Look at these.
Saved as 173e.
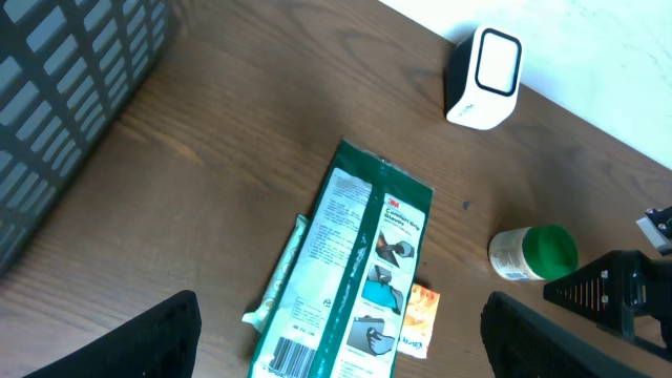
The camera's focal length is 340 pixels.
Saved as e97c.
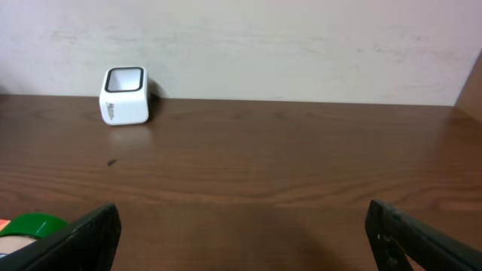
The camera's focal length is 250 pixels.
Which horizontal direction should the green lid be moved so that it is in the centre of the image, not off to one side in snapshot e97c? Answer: Right.
